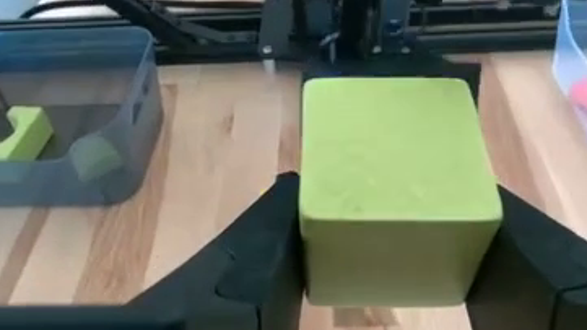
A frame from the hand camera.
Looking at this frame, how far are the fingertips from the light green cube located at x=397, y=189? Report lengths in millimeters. 30 mm.
